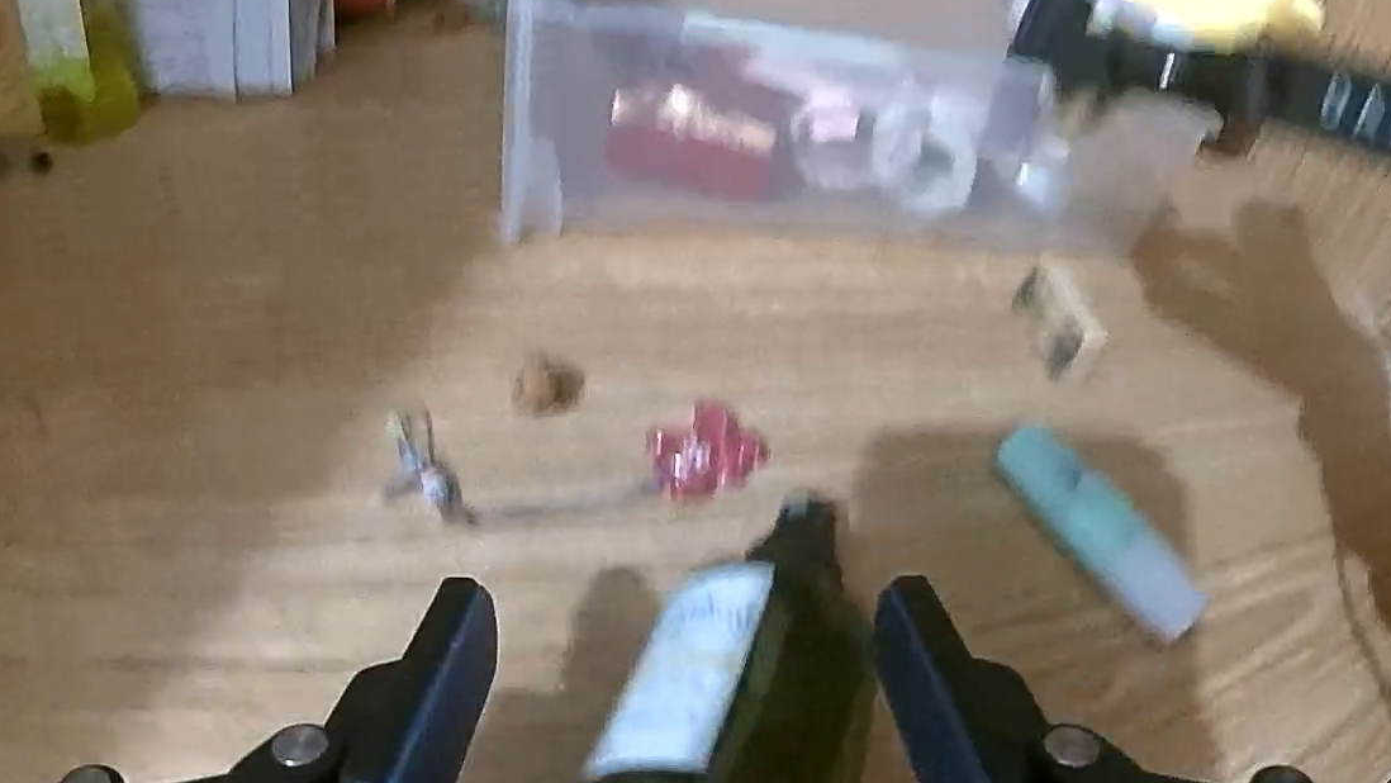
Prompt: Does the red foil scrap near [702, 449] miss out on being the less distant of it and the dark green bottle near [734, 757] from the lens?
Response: yes

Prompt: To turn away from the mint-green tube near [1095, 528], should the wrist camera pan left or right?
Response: left

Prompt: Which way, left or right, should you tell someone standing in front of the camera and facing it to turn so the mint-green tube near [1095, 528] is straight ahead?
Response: left

